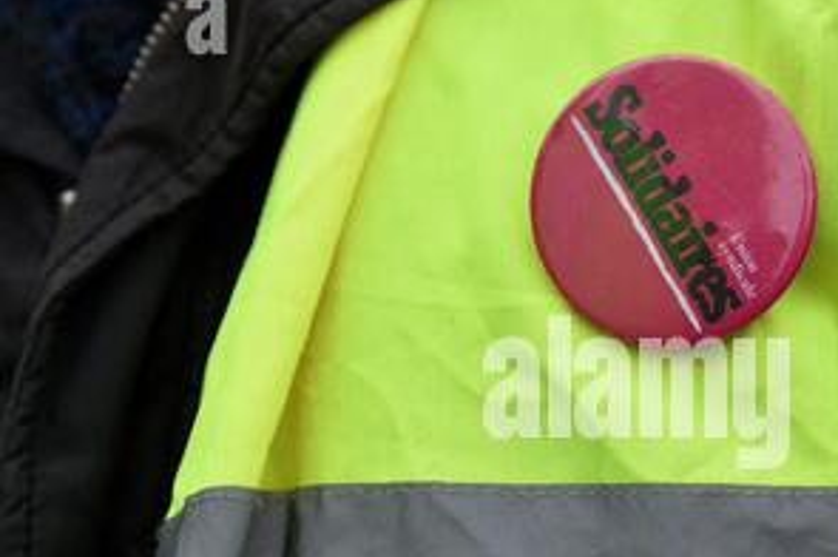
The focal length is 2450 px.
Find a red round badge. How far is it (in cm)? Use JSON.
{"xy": [674, 200], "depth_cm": 48.2}
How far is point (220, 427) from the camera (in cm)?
47.6
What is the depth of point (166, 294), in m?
0.515
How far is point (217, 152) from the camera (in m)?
0.499
